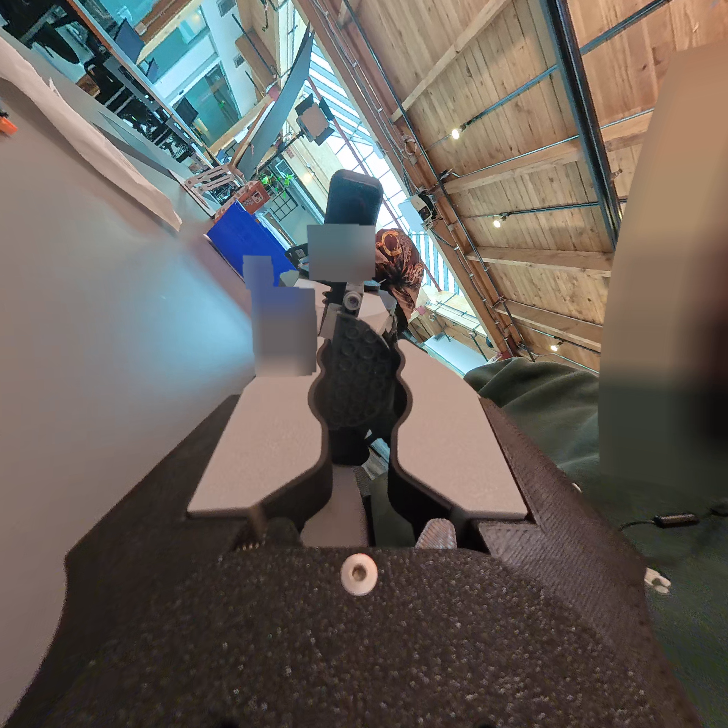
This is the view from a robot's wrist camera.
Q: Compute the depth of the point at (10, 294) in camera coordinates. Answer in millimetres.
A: 153 mm
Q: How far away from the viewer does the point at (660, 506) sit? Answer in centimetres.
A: 21.0 cm
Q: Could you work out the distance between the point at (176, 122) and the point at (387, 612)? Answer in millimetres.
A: 4950 mm
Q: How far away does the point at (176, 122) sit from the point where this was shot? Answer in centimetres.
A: 350.4 cm
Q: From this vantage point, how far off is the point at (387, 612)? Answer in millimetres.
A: 45 mm
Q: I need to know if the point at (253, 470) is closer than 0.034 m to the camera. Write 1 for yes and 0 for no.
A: 0
